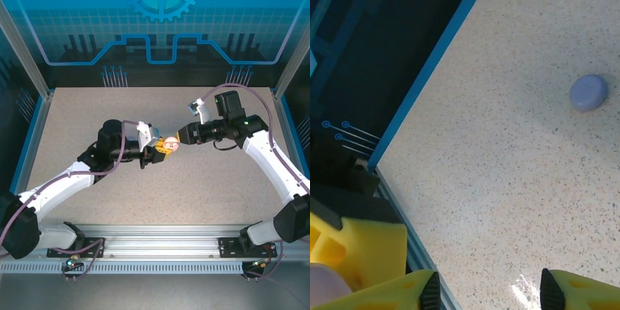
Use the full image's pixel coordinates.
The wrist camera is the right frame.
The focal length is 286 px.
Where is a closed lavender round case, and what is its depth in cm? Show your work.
Location: (588, 92)
Opposite edges: (569, 92), (608, 92)
Span in pixels = 608 − 569 = 39 px
Real span ≈ 5.0 cm
Distance from the camera = focal length × real span ÷ span in pixels = 286 × 5.0 ÷ 39 = 36.7 cm
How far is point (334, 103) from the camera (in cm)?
66.8
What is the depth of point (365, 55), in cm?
65.2
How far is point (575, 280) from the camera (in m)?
0.079
